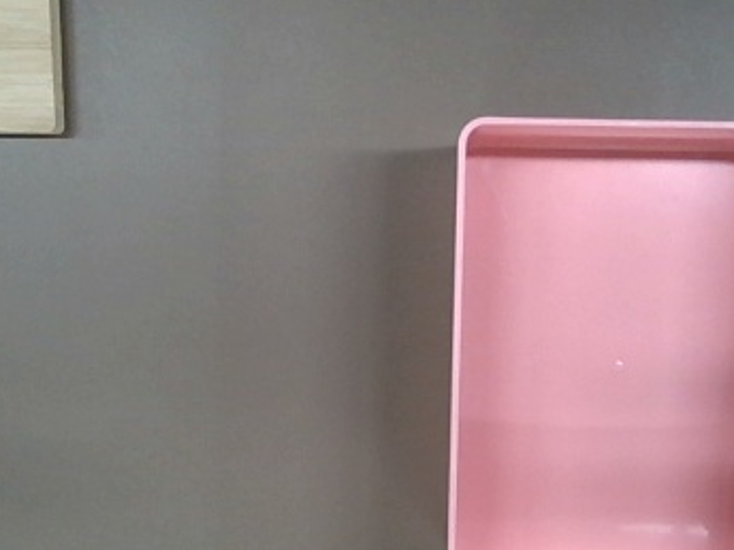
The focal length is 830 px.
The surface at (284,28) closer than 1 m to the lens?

yes

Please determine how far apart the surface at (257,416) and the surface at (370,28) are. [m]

0.27 m

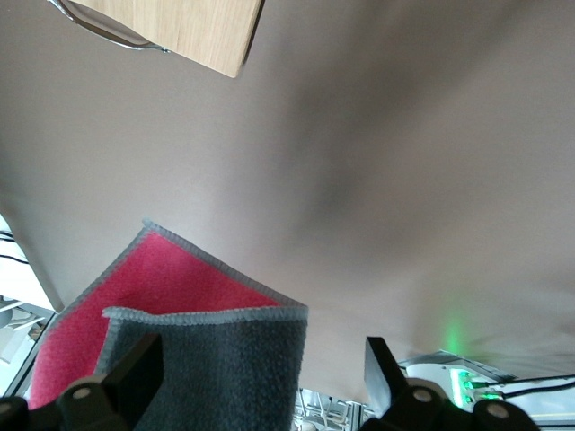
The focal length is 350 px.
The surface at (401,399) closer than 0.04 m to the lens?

no

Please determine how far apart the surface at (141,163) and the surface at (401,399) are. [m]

0.42 m

